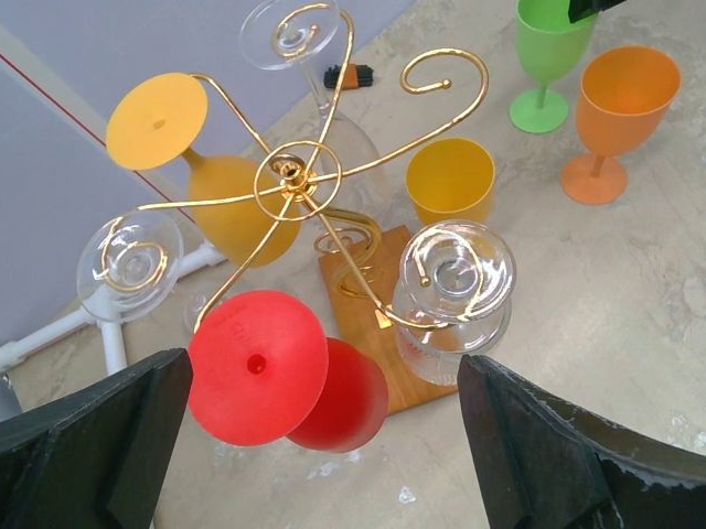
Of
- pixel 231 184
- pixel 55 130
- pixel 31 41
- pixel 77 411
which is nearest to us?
pixel 77 411

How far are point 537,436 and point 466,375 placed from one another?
1.81 inches

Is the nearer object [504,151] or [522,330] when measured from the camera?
[522,330]

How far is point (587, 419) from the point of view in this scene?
0.282 ft

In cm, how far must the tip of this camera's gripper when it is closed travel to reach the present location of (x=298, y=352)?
8.3

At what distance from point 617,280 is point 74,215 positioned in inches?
26.75

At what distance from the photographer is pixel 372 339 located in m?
0.55

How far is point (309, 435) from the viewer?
0.961ft

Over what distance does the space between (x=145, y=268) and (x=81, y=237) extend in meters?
0.47

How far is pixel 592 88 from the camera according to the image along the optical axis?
1.548 feet

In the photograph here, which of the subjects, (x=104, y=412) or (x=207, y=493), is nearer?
(x=104, y=412)

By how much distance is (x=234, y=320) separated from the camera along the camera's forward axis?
239mm

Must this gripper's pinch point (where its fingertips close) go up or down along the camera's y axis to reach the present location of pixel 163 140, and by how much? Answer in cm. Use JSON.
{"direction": "up", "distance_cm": 10.4}

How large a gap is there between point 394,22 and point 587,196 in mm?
428

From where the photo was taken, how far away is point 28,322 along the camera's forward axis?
26.72 inches

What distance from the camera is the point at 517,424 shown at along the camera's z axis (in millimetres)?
92

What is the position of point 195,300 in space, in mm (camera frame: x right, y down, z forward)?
(-218, 50, 651)

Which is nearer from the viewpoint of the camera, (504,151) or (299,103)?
(504,151)

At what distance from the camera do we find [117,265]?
0.27 metres

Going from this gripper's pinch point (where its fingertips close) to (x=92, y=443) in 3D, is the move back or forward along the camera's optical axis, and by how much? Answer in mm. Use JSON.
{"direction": "back", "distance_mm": 63}

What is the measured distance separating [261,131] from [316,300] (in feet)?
1.00

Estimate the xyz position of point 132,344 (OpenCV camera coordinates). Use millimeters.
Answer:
(-305, 111, 647)

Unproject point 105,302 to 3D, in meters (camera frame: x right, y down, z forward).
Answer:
(-0.138, 0.021, 0.260)

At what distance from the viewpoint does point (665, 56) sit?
439 millimetres

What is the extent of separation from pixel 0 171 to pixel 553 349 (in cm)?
65.2

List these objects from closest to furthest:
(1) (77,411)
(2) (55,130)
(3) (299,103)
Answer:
(1) (77,411) < (2) (55,130) < (3) (299,103)

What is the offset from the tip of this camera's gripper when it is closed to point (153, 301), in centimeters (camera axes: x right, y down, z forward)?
(-9.8, -0.5, 10.7)
